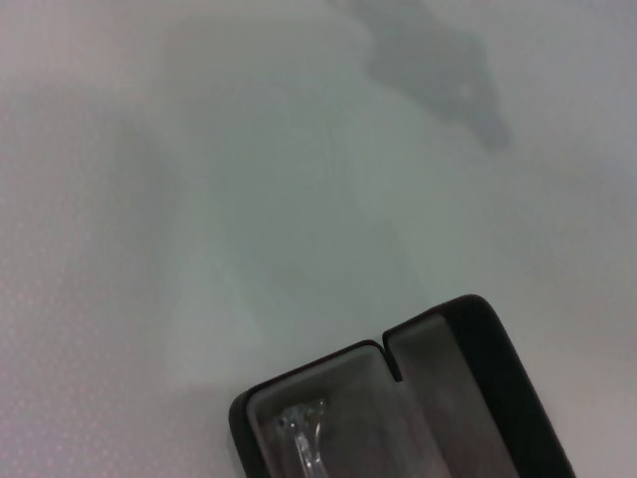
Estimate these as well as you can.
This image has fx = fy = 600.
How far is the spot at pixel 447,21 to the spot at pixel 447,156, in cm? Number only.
10.6
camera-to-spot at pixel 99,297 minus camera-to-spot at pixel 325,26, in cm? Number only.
-11.3
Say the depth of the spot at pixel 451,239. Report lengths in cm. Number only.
29.4
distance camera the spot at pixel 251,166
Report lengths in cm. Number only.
26.3
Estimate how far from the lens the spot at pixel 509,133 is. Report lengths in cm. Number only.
35.3
